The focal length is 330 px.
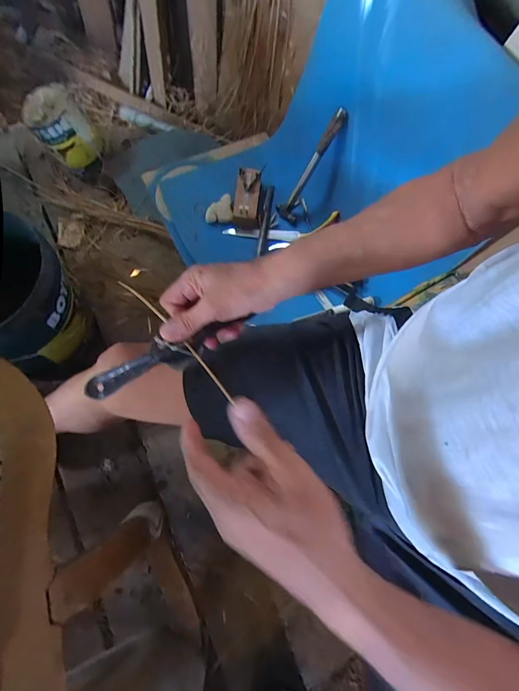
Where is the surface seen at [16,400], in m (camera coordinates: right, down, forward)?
(-0.237, 0.053, 0.320)

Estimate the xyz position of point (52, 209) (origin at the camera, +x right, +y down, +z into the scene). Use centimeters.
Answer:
(-67.1, -44.1, 106.6)

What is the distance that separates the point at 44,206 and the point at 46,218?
0.079 m

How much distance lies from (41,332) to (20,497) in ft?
1.484

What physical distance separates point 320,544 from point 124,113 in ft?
5.117

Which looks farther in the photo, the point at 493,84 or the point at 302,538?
the point at 493,84

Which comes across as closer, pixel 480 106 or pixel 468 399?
pixel 468 399

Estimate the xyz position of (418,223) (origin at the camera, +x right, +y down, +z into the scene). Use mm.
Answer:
(159, -122, 329)

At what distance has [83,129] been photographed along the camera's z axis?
99.9 centimetres

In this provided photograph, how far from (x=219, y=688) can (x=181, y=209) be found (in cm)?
97.0

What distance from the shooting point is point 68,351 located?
747 millimetres

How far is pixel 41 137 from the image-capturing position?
96.3cm

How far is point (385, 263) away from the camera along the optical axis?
35.0 centimetres

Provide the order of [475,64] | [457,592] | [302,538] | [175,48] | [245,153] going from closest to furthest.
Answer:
[302,538] → [457,592] → [475,64] → [245,153] → [175,48]

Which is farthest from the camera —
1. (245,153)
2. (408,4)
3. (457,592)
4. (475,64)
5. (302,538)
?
(245,153)

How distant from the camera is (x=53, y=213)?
1065mm

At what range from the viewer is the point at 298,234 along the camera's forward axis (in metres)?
0.777

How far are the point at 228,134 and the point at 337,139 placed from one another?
1.752 feet

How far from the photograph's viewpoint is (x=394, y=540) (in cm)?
34.2

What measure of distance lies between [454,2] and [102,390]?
0.794 meters

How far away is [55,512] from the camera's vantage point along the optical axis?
670 millimetres

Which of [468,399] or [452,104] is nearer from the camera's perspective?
[468,399]

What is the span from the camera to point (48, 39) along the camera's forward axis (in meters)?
1.451
